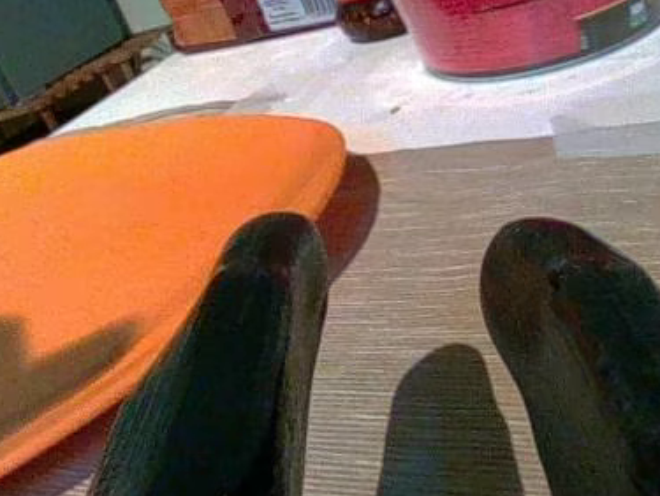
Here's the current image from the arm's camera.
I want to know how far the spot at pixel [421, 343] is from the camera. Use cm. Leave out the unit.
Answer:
14.2
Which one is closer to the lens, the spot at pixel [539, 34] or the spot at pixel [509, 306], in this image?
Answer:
spot at pixel [509, 306]
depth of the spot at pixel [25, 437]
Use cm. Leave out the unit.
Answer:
13.6
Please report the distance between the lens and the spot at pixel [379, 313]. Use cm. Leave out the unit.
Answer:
15.6
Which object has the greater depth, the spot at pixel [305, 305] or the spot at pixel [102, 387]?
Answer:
spot at pixel [102, 387]
